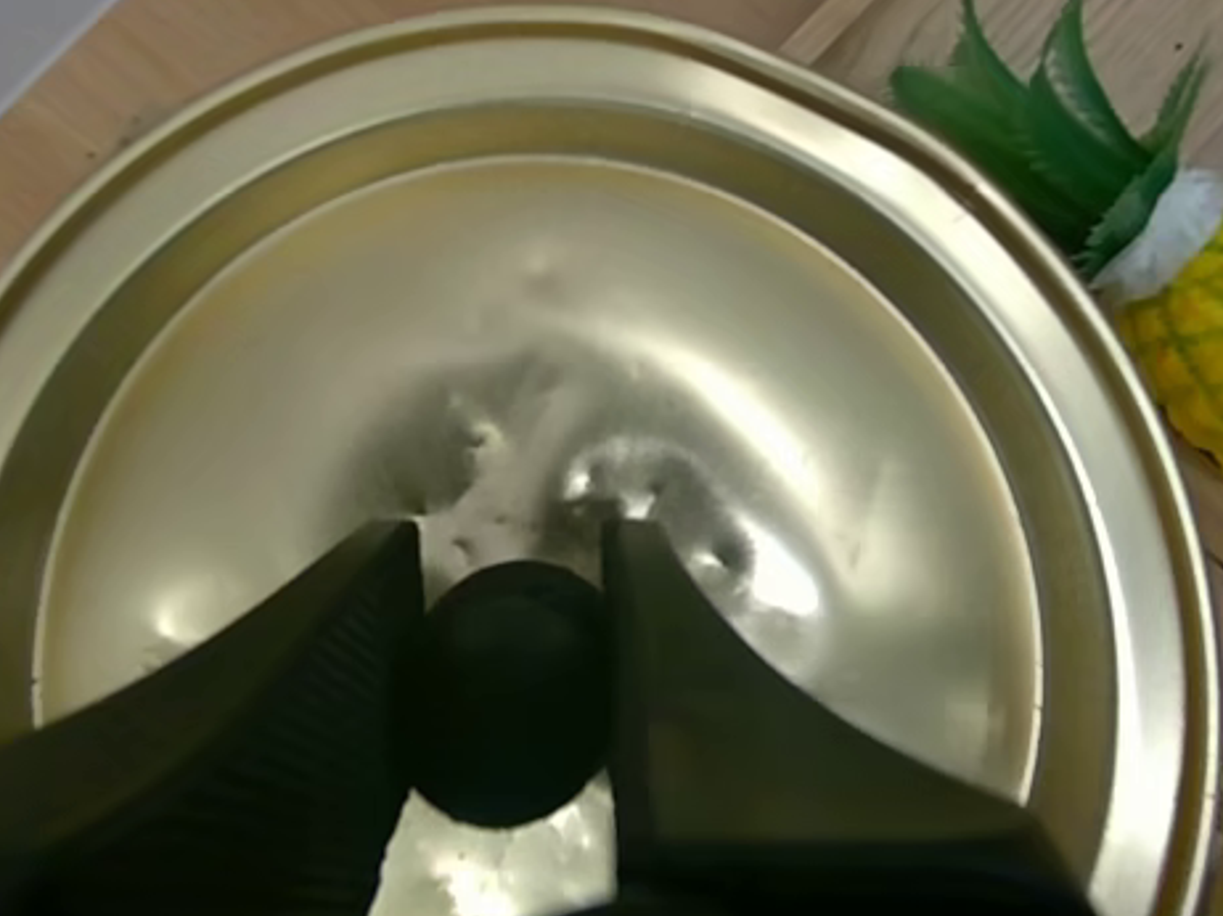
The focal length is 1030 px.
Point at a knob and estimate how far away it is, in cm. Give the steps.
Pixel: (509, 702)
Edges: (506, 562), (506, 827)
Span in pixels = 827 − 562 = 265 px
Real span ≈ 2.9 cm
Depth = focal length × real span / span in pixels = 1030 × 2.9 / 265 = 11.3 cm
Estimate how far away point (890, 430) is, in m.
0.14
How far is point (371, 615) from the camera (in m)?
0.11
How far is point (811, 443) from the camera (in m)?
0.14
